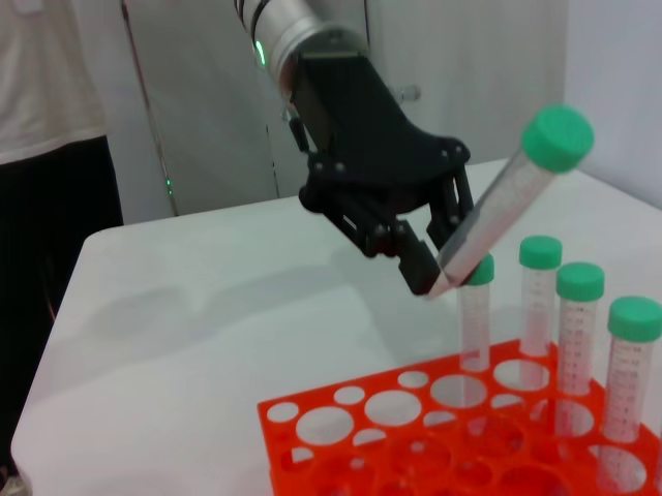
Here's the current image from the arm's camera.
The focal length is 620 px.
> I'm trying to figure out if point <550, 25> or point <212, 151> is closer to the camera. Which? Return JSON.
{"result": "point <550, 25>"}
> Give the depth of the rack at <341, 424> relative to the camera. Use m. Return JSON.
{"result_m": 0.413}
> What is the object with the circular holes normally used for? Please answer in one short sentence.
It is normally used for holding tubes upright.
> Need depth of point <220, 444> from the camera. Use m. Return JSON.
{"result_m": 0.407}
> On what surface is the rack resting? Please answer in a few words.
A white tabletop.
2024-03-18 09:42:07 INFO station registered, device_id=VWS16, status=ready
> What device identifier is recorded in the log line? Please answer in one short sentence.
The recorded device identifier is VWS16.
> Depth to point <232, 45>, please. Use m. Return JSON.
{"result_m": 1.698}
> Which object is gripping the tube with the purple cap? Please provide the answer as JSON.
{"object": "black robotic gripper", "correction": "The cap of the gripped tube is green, not purple."}
